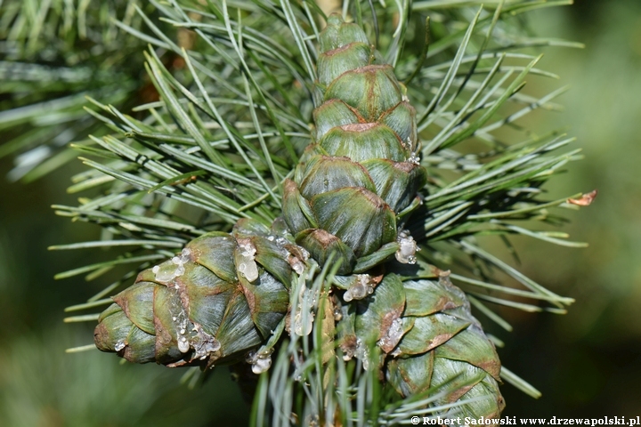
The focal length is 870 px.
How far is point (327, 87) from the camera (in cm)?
21.7
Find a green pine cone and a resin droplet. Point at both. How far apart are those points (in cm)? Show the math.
Green pine cone: pixel (356, 158), depth ≈ 20.4 cm
Resin droplet: pixel (247, 260), depth ≈ 20.0 cm
Difference across the image ≈ 3.4 cm
Depth difference = 20.4 - 20.0 = 0.4 cm
Total distance = sqrt(difference across the image^2 + depth difference^2) = sqrt(3.4^2 + 0.4^2) = 3.4 cm
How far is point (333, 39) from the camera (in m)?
0.221
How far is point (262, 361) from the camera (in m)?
0.207
